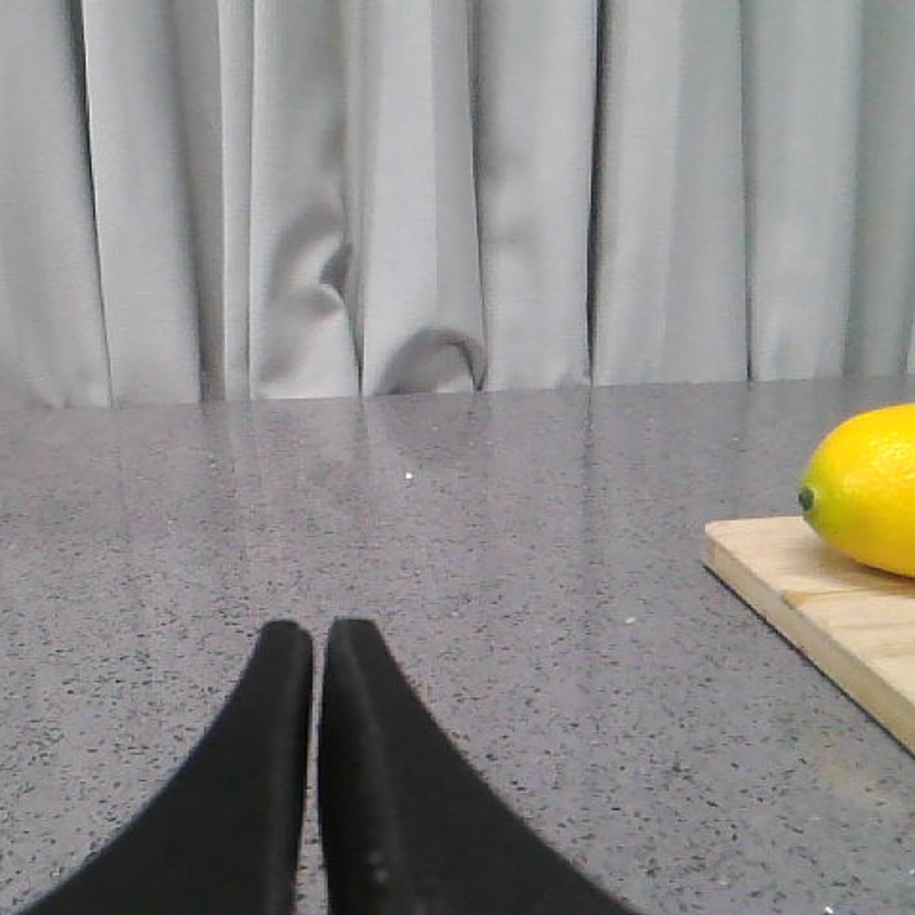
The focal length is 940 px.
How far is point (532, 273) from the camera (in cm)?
72.5
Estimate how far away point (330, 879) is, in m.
0.100
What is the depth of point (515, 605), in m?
0.379
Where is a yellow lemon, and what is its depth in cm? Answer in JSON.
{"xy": [862, 496], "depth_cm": 32.7}
